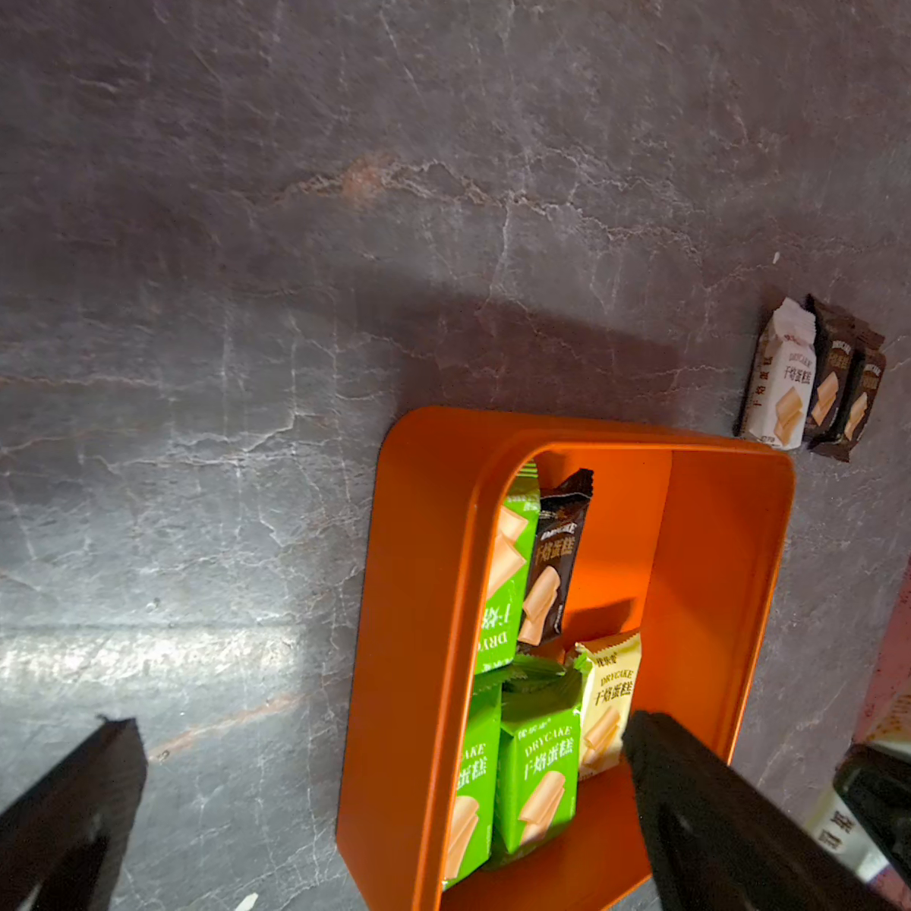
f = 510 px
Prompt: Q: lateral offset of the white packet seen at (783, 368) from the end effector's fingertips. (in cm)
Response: 23.5 right

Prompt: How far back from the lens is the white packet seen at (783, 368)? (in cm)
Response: 30.2

